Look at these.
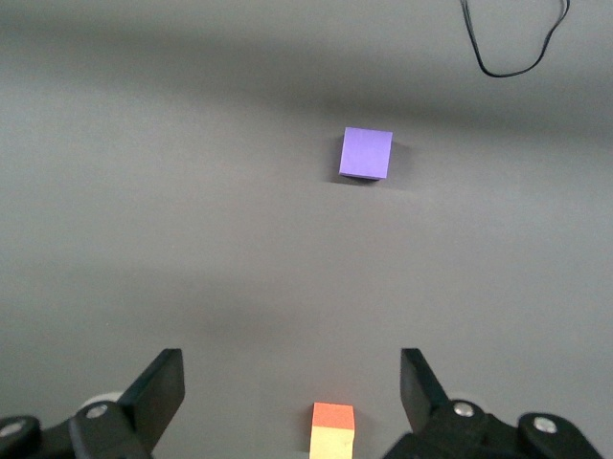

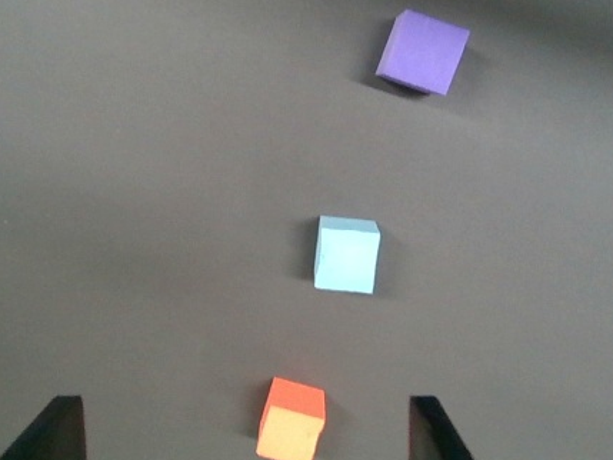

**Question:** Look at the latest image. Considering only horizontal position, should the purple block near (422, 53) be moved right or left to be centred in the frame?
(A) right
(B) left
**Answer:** (B) left

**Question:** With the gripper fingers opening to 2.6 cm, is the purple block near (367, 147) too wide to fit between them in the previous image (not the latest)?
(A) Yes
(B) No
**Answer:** (A) Yes

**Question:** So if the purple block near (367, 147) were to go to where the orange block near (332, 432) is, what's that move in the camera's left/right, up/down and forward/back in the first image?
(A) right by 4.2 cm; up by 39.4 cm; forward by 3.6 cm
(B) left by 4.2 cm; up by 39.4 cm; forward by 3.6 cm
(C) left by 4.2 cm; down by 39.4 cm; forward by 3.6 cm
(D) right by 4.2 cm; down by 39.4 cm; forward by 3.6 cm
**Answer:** (C) left by 4.2 cm; down by 39.4 cm; forward by 3.6 cm

